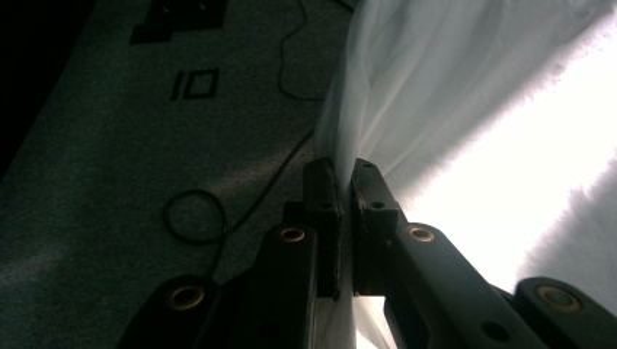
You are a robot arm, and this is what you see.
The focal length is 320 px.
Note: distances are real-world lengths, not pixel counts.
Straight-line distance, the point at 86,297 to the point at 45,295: nine centimetres.
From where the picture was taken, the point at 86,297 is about sixty-six centimetres away.
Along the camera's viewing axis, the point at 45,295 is sixty-seven centimetres out.
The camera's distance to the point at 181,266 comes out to sixty-seven centimetres.
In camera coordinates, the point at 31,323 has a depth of sixty-five centimetres.
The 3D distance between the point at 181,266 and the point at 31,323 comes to thirty-two centimetres.
